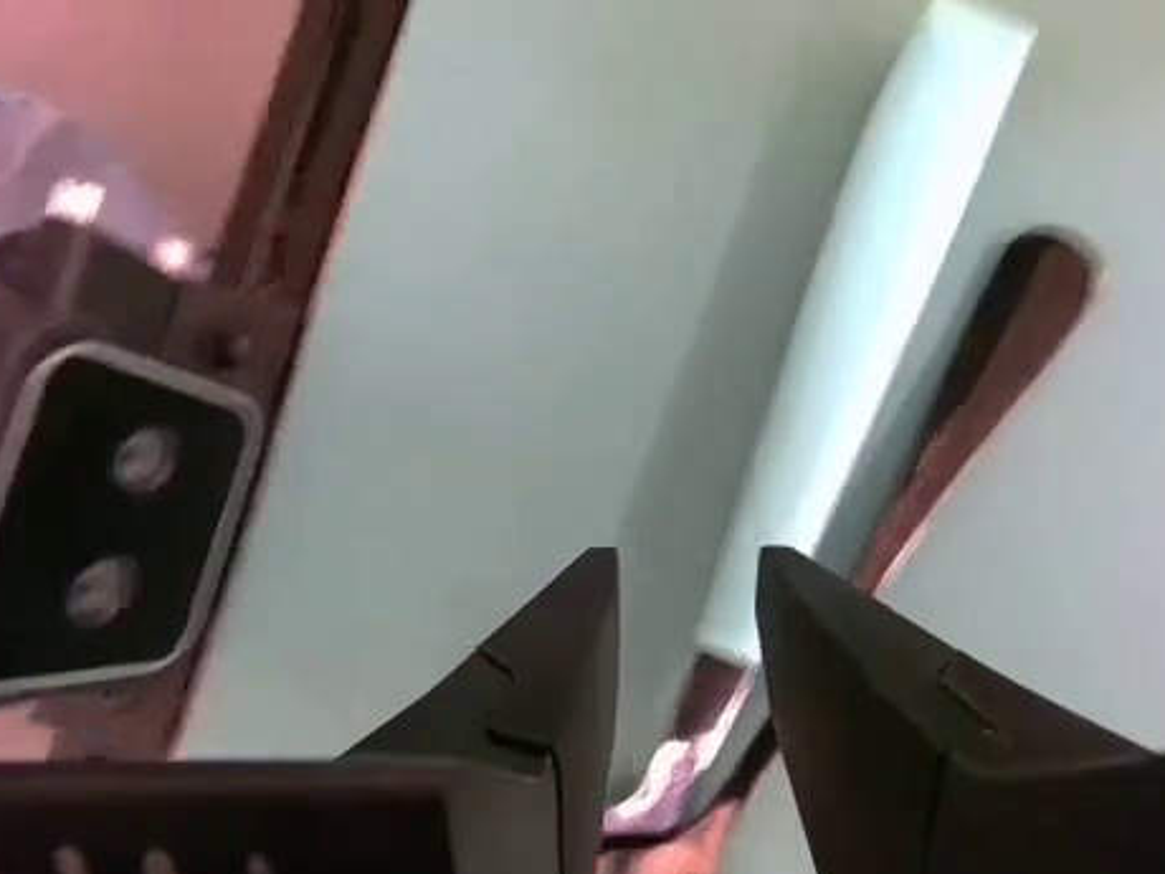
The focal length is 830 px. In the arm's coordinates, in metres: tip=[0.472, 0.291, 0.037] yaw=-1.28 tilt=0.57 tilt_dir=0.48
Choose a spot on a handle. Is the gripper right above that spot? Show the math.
Handle: pixel (887, 279)
Going straight down, the gripper lands at: (711, 598)
Gap right in the image ≈ 0.028 m
Gap up in the image ≈ 0.047 m
Image right, in the arm's axes = (cos(yaw), sin(yaw)) = (cos(-1.28), sin(-1.28)) = (0.287, -0.958)
Image up, in the arm's axes = (-sin(yaw), cos(yaw)) = (0.958, 0.287)
Move = gap right · image right + gap up · image up = 0.028 · (0.287, -0.958) + 0.047 · (0.958, 0.287) = (0.053, -0.013) m
Goal = tip + move = (0.472, 0.291) + (0.053, -0.013) = (0.525, 0.278) m
Distance to move = √(0.053² + (-0.013)²) = 0.055 m
Lined up (within 0.02 m)? 0.055 ≥ 0.02, so no
